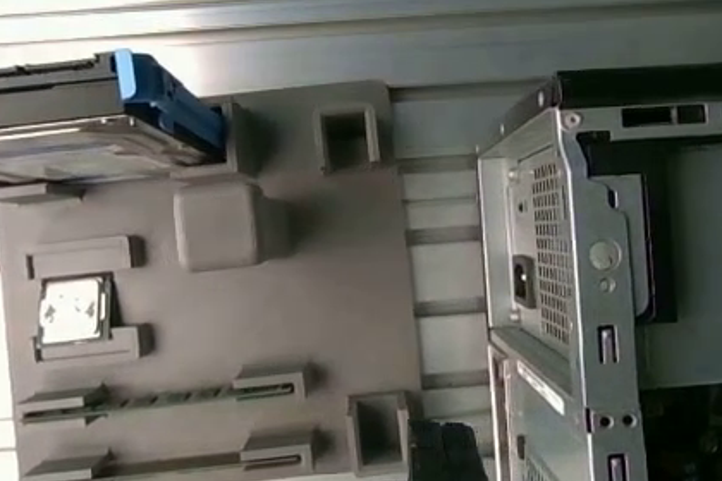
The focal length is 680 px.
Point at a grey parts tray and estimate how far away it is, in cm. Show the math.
Position in the image: (253, 353)
Edge pixels: (7, 319), (410, 271)
Size in pixels = √((410 - 7)² + (319 - 271)²) = 406 px
Real size ≈ 21.7 cm
Distance = focal length · real size / size in pixels = 680 · 21.7 / 406 = 36.3 cm
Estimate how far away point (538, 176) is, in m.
0.30
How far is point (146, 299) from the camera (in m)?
0.36
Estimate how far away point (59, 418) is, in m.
0.34
